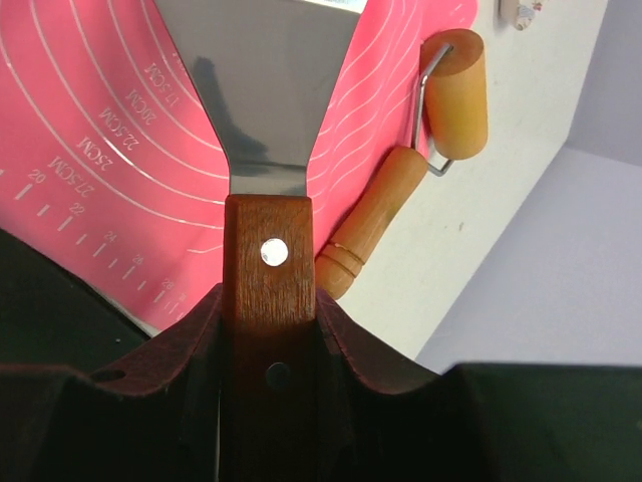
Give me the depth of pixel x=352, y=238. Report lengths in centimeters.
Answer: 29.4 cm
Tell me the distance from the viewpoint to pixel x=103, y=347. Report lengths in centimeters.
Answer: 18.9 cm
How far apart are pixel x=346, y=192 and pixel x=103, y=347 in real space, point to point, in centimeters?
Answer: 17.7 cm
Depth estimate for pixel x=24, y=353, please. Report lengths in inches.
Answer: 6.2 in
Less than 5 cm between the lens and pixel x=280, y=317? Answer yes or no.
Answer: no
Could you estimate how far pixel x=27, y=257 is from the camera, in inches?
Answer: 5.7 in
